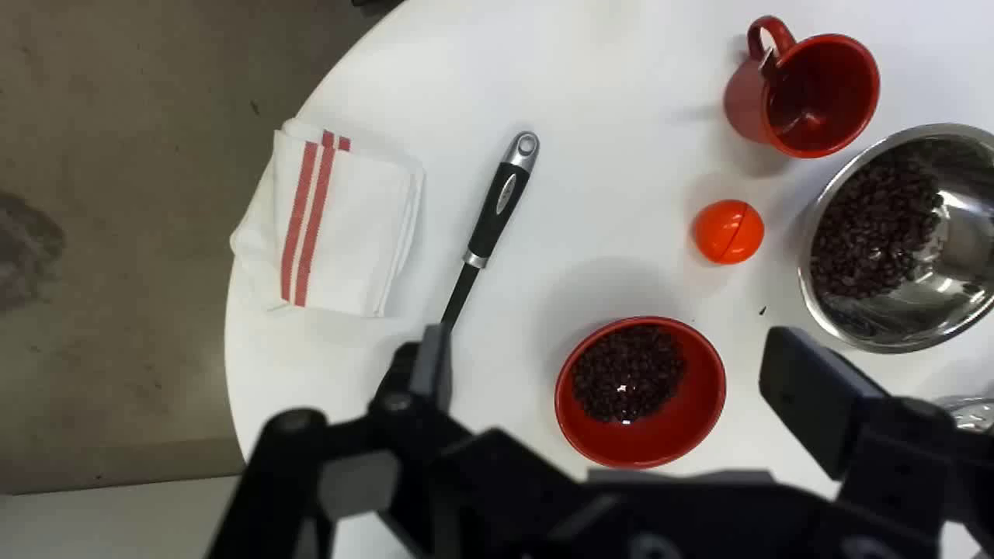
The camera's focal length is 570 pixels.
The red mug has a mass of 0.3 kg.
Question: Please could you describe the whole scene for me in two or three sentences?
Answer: A robot gripper is over a white table with a curved edge, seen from above. On the table are a folded white cloth with red stripes, a utensil with a black handle, a red mug, a small orange ball, and a red bowl and a metal bowl that both hold dark beans. A brown floor is visible to the left.

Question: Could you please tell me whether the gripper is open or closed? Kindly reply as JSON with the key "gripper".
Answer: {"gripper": "open"}

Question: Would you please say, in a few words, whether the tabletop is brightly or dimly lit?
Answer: Brightly lit.

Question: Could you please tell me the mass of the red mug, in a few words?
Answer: 0.3 kg.

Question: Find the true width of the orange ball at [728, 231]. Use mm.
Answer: 61 mm or so.

